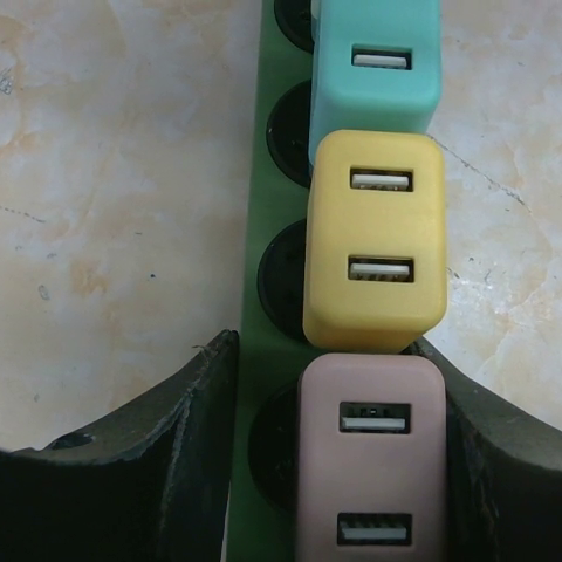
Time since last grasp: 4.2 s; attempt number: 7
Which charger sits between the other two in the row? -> The yellow charger sits between the teal one and the pink one.
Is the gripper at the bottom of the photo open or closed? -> The gripper is open.
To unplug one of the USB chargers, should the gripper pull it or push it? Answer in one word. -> Pull
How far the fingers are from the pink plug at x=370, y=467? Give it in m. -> 0.064 meters
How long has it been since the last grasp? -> It has been 4.2 s since the last grasp.
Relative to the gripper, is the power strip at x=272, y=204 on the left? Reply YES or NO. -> YES
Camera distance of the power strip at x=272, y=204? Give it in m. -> 0.145 meters
